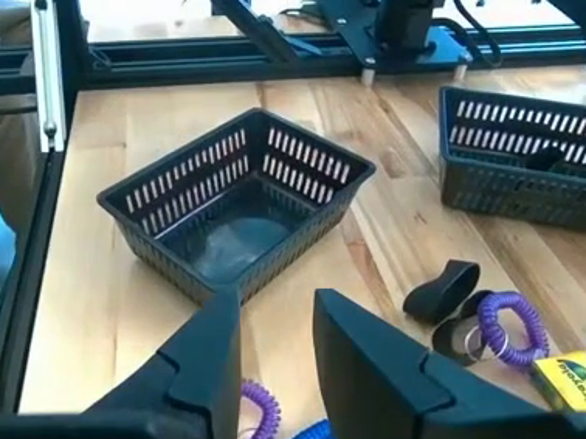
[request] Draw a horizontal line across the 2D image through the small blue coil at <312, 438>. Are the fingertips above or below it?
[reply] In the 2D image, the fingertips are above the small blue coil at <312, 438>.
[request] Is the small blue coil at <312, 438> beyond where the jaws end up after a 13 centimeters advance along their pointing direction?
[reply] no
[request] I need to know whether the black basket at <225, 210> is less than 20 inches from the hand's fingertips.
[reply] yes
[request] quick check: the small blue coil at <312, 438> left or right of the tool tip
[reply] Right for the small blue coil at <312, 438>.
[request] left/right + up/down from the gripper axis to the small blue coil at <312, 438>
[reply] Move 2.6 centimeters to the right and 13.6 centimeters down.
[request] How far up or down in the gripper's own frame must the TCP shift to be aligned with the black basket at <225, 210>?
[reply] The up/down offset of the black basket at <225, 210> from the tool axis, in the gripper's own frame, is 7.4 centimeters down.
